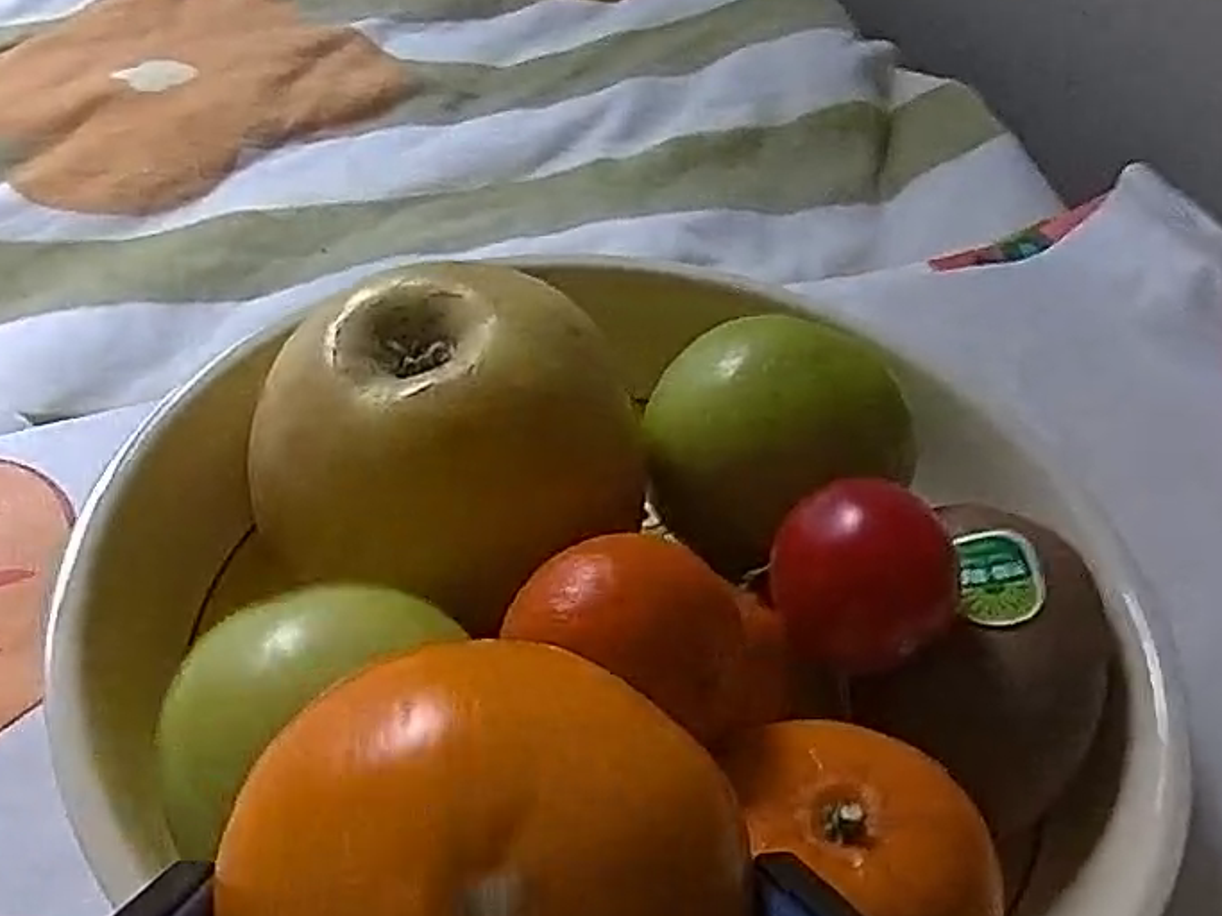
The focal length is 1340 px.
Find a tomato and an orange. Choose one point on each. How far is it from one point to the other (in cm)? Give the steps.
Tomato: pixel (863, 559), depth ≈ 20.8 cm
Orange: pixel (485, 873), depth ≈ 12.2 cm
Difference in the image plane ≈ 6.8 cm
Depth difference = 20.8 - 12.2 = 8.6 cm
Distance = sqrt(difference in the image plane^2 + depth difference^2) = sqrt(6.8^2 + 8.6^2) = 11.0 cm
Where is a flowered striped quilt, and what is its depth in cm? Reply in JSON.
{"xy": [27, 122], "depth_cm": 71.1}
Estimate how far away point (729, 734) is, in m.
0.19
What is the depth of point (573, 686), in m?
0.14
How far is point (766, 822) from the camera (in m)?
0.18
